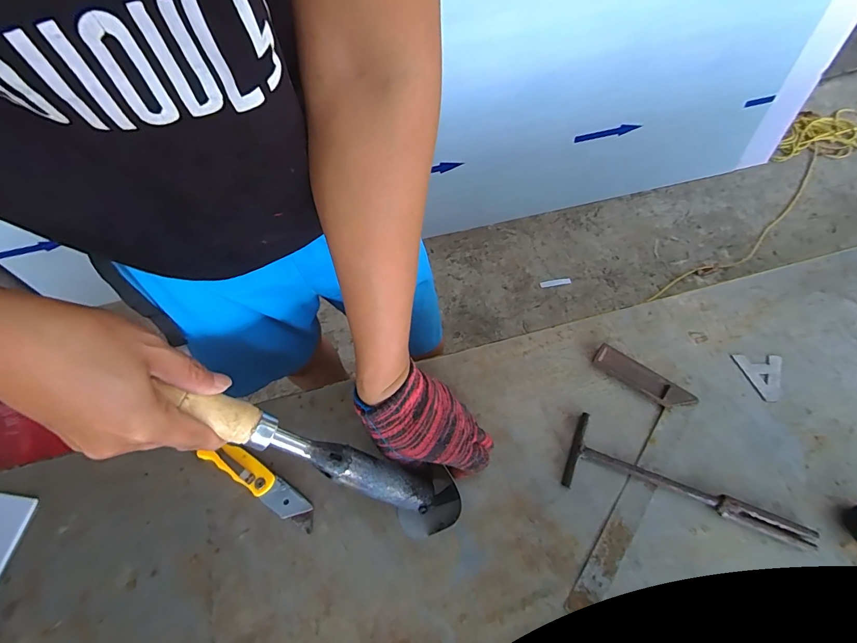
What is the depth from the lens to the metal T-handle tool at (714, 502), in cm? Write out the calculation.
Opposite edges: (563, 468), (819, 535)
Actual size across the line of sight ≈ 25.6 cm
Apparent size = √((819 - 563)² + (535 - 468)²) = 265 px
Focal length ≈ 420 px
Depth = focal length · actual size / apparent size = 420 · 25.6 / 265 = 40.6 cm
